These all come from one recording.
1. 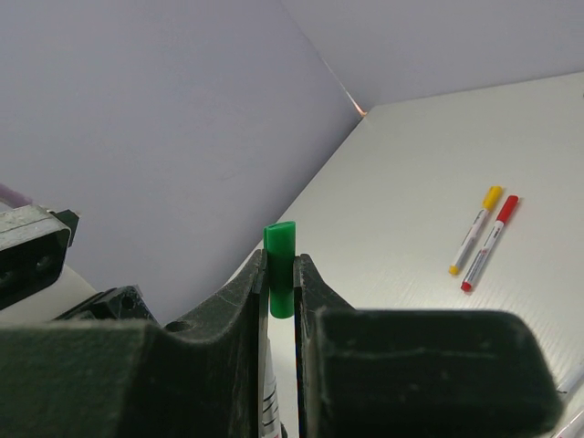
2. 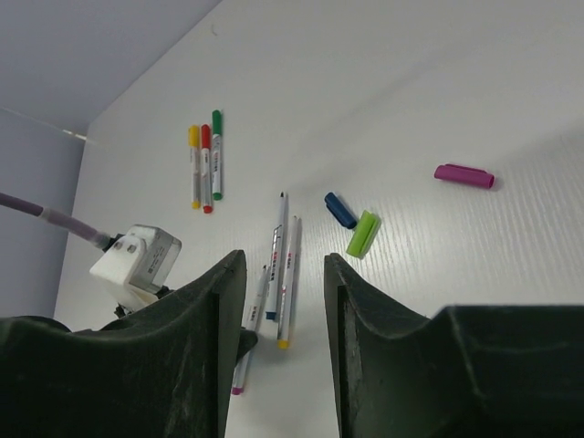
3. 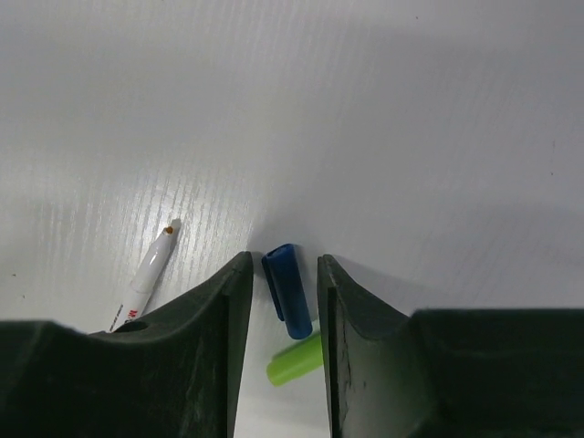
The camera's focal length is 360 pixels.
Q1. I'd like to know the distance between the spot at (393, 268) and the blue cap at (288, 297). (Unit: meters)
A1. 0.045 m

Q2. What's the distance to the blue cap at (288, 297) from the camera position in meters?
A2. 0.148 m

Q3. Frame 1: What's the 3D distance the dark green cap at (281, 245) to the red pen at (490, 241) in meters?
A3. 0.369 m

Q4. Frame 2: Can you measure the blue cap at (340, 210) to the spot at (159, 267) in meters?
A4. 0.165 m

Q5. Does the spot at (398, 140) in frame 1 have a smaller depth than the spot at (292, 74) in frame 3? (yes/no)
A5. no

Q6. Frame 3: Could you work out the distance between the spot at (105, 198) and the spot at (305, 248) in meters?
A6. 0.083 m

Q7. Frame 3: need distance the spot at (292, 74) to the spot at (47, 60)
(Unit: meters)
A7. 0.088 m

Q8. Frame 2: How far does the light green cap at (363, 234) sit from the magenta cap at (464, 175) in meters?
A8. 0.093 m

